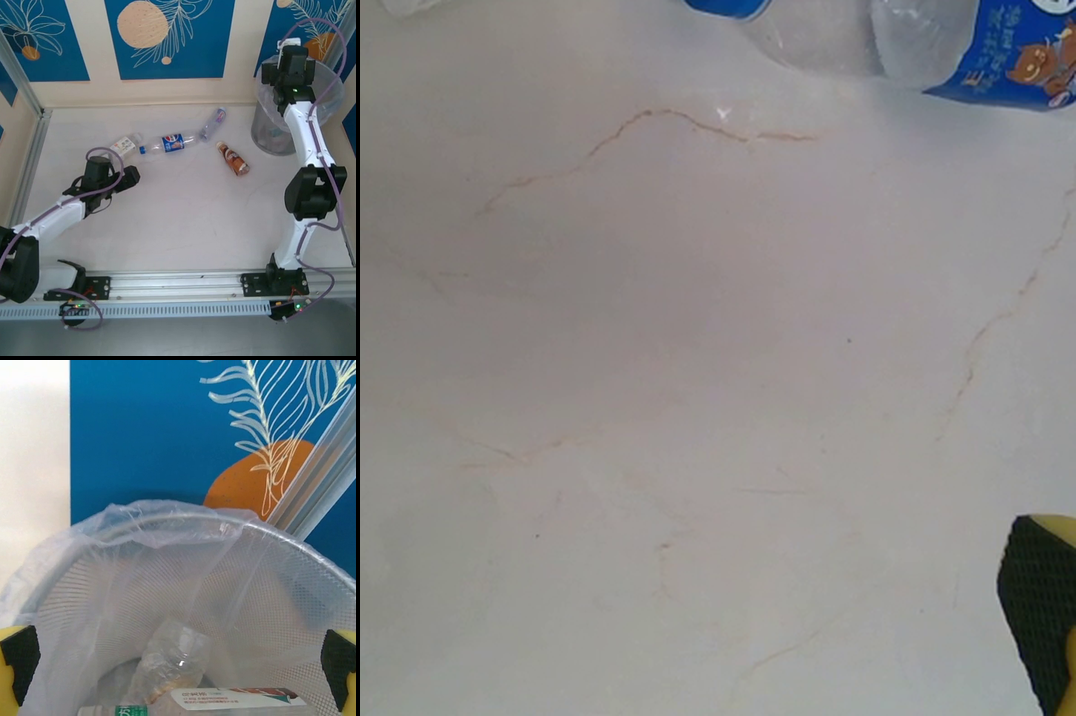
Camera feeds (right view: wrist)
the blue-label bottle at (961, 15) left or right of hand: right
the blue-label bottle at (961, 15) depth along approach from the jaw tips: 17.9cm
